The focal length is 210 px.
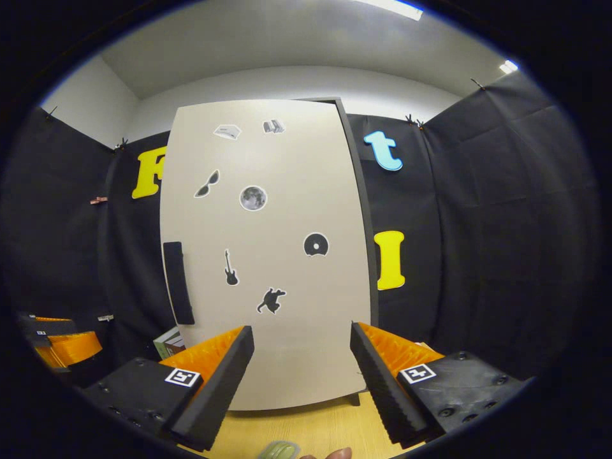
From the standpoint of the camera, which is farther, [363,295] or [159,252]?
[159,252]

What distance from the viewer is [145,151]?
80.8 centimetres

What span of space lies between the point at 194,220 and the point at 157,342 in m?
0.506

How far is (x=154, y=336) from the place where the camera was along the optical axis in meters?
0.699

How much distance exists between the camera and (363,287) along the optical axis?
0.362 metres

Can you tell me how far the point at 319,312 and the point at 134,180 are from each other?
3.757 feet

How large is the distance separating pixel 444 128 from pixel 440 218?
0.617 m

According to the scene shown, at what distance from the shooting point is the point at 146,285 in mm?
745

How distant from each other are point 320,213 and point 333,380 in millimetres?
420

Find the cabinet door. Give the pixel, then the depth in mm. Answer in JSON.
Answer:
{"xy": [271, 255], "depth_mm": 357}

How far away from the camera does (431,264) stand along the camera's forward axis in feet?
3.144

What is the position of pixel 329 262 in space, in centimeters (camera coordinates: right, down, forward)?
(4.4, 6.9, 36.6)

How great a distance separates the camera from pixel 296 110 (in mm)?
399

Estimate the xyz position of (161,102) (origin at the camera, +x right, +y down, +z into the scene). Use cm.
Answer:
(-97.5, -100.5, 87.2)

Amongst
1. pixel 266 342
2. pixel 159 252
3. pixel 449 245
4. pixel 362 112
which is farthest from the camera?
pixel 362 112

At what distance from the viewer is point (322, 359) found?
1.126 ft

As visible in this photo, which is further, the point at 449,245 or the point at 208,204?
the point at 449,245

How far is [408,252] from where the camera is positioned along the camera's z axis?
0.950m
